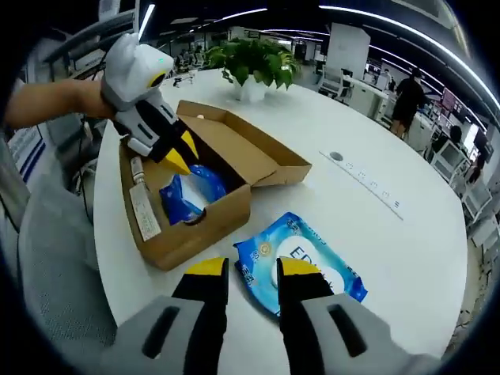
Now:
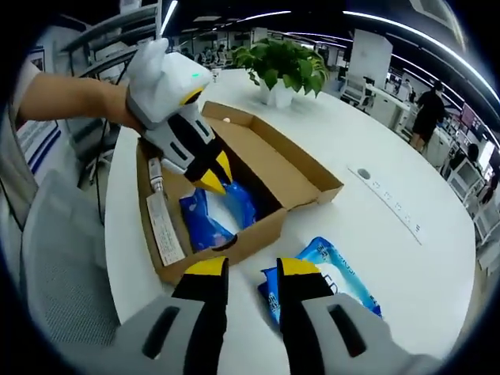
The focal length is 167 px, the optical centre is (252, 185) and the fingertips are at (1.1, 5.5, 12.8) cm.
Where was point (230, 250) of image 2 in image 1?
[201, 224]
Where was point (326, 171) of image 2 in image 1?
[291, 152]
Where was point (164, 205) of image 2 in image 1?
[146, 196]
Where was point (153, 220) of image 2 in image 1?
[136, 207]
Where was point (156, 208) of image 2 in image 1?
[138, 198]
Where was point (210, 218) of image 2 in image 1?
[185, 200]
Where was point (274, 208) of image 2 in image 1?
[239, 185]
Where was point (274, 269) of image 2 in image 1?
[244, 243]
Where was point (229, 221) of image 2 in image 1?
[201, 202]
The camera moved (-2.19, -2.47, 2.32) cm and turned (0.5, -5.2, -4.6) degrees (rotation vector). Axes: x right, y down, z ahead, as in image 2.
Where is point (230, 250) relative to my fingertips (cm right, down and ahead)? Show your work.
Same point in image 1: (201, 224)
Lens distortion: small
Corrected for the turn = (201, 224) rotated by (-0.5, 5.2, 4.6) degrees = (214, 221)
Disparity in y = 221 - 250 = -29 px
Pixels from centre = 221 - 185 = 36 px
Depth = (focal length · move down - pixels from centre · move ahead) / disparity = (167 · (-2.47) - 36 · 2.32) / (-29) = (-412.49 - 83.52) / (-29) = -496.01 / (-29) = 17.1 cm
Right of the camera ≈ -2.3 cm
Down from the camera ≈ 7.1 cm
Offset = (right, down, depth) - fingertips = (-2.3, 7.1, 17.1) - (1.1, 5.5, 12.8) = (-3.4, 1.6, 4.3) cm
Would closing now pinch that exact spot? no
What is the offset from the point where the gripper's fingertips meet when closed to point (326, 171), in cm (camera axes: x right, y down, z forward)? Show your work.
Same point in image 1: (291, 152)
Lens distortion: too large to triangulate
Depth by eye ≈ 29.2 cm
Right of the camera ≈ 14.0 cm
Down from the camera ≈ -2.7 cm
Offset = (right, down, depth) - fingertips = (14.0, -2.7, 29.2) - (1.1, 5.5, 12.8) = (12.9, -8.2, 16.4) cm
Would closing now pinch that exact spot? no
